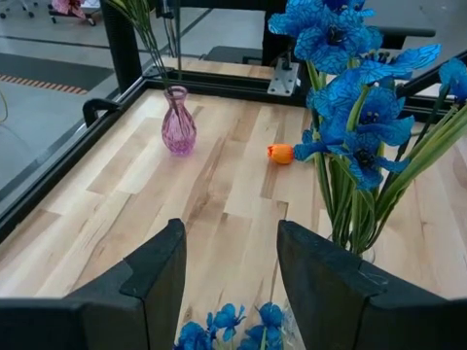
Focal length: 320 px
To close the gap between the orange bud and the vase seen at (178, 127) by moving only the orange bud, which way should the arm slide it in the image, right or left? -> left
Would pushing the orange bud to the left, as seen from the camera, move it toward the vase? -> yes
